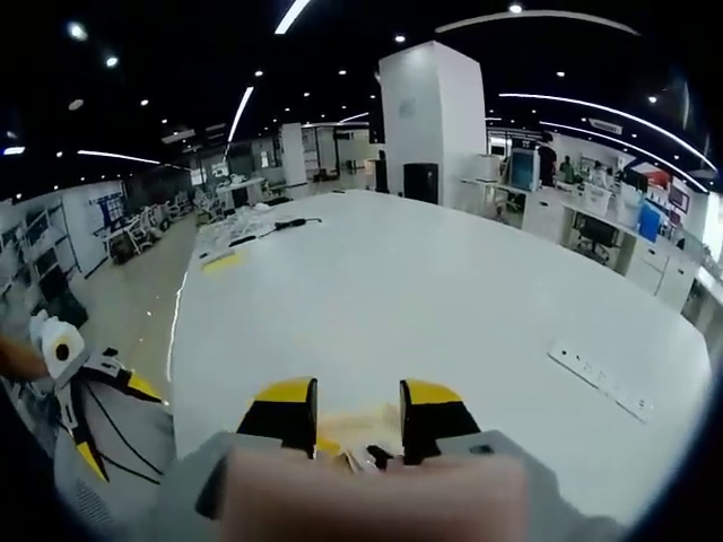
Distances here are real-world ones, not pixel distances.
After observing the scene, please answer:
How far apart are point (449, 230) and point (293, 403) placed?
850 mm

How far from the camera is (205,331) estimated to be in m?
0.421

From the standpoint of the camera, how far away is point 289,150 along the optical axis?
19.015 feet

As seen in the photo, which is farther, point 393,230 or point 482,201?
point 482,201

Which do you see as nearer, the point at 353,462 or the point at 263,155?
the point at 353,462

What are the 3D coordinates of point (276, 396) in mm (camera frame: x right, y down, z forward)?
(-33, 48, 81)

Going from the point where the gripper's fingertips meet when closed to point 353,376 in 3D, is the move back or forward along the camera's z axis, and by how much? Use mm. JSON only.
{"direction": "forward", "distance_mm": 198}

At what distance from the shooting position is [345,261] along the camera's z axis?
2.151 feet

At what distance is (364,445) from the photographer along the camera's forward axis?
223mm

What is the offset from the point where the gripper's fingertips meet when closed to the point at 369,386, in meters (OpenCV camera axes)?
(0.004, 0.099, 0.179)

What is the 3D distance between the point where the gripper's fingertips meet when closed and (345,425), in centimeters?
16.9

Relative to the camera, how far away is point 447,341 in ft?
1.205

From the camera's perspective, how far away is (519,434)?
0.655ft

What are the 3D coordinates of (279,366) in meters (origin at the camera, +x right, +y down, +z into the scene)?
(-0.127, 0.144, 0.346)

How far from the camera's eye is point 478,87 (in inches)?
84.45

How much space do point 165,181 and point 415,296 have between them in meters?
7.536

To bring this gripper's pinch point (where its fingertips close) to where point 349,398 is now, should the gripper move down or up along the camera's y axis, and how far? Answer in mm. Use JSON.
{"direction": "down", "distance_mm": 110}

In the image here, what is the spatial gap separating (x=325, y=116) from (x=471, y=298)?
698.3 cm

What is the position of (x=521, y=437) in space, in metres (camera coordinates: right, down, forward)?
(0.203, 0.203, 0.194)

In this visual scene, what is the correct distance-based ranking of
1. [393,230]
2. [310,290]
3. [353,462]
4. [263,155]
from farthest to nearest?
[263,155] > [393,230] > [310,290] > [353,462]

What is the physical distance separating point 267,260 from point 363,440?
2.009 ft

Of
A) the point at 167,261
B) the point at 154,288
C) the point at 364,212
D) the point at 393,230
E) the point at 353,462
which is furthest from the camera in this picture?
the point at 167,261

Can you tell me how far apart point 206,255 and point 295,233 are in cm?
38.1

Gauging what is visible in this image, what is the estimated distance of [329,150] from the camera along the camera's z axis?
5.969m

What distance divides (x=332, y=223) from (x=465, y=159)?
2432mm

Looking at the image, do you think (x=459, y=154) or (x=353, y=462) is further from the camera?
(x=459, y=154)

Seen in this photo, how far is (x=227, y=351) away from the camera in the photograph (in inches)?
14.64
